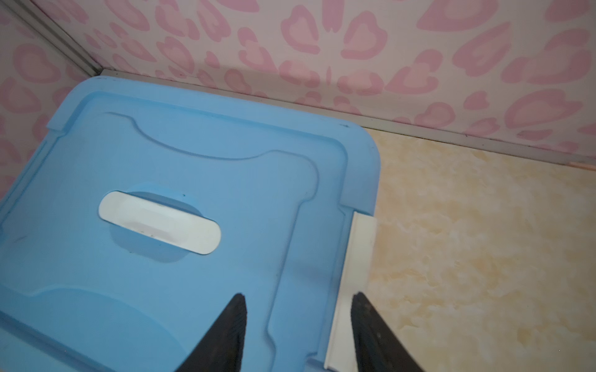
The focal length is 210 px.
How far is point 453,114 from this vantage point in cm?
34.4

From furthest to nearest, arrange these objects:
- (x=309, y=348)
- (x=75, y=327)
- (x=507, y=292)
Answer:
(x=507, y=292), (x=75, y=327), (x=309, y=348)

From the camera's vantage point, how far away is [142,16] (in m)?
0.357

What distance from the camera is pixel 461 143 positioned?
1.154 feet

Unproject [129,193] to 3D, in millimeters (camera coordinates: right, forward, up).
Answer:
(-144, 180, -5)

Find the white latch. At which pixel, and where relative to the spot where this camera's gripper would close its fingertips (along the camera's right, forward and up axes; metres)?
[358, 257], offset (0.044, 0.051, 0.004)

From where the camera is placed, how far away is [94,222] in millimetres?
175

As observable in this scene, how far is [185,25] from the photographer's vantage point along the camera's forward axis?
34.7cm

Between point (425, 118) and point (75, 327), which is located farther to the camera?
point (425, 118)

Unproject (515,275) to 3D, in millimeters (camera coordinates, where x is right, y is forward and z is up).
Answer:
(298, 282, -112)

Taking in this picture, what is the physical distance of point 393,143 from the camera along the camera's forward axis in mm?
361

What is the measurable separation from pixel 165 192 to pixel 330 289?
151 millimetres

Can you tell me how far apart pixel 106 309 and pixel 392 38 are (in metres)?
0.394

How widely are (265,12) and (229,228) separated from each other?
0.290m

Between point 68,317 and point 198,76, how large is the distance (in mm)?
435

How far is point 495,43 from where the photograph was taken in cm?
24.3

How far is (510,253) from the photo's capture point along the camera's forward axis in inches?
11.44

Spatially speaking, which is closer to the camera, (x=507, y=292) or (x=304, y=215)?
(x=304, y=215)
